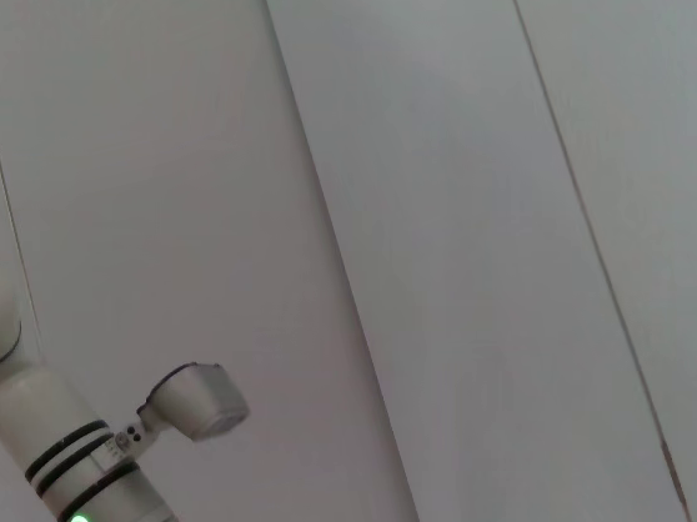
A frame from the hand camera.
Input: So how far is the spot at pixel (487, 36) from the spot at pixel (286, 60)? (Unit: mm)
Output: ~352 millimeters
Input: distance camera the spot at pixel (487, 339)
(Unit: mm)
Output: ~706 millimeters
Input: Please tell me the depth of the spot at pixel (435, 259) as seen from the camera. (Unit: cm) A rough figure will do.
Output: ~75 centimeters
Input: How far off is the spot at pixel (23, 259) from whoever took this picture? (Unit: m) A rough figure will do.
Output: ~0.75 meters
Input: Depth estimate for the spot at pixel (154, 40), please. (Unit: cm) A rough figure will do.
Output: ~85 centimeters
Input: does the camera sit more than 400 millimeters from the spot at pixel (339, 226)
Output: yep
